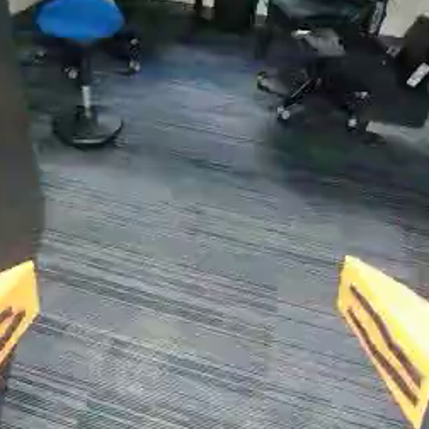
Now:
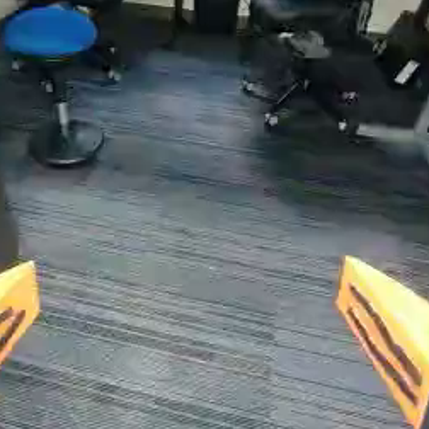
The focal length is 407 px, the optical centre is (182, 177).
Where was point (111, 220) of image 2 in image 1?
[128, 197]
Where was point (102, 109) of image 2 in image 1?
[122, 96]
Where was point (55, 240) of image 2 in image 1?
[75, 213]
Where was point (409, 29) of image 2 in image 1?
[424, 34]
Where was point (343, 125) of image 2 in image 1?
[353, 122]
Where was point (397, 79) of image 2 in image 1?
[409, 80]
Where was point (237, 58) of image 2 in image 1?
[253, 54]
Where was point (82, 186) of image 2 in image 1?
[102, 165]
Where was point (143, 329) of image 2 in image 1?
[154, 295]
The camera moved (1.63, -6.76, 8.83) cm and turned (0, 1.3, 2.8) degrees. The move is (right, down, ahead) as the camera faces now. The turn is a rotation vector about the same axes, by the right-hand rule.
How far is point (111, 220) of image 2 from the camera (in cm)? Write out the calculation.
Same point in image 1: (128, 197)
Lens distortion: small
Without the rotation = (128, 197) rotated by (0, -1.3, -2.8) degrees = (120, 200)
Shift in y = 200 - 220 = -20 px
Pixels from centre = 200 - 177 = 23 px
Depth = (focal length * move down - pixels from centre * move ahead) / shift = (407 * (-6.76) - 23 * 8.83) / (-20) = (-2751.32 - 203.09) / (-20) = -2954.41 / (-20) = 147.7 cm
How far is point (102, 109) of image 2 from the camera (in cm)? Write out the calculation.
Same point in image 1: (122, 96)
Lens distortion: small
Without the rotation = (122, 96) rotated by (0, -1.3, -2.8) degrees = (109, 99)
Shift in y = 99 - 109 = -10 px
Pixels from centre = 99 - 177 = -78 px
Depth = (focal length * move down - pixels from centre * move ahead) / shift = (407 * (-6.76) - (-78) * 8.83) / (-10) = (-2751.32 - (-688.74)) / (-10) = -2062.58 / (-10) = 206.3 cm
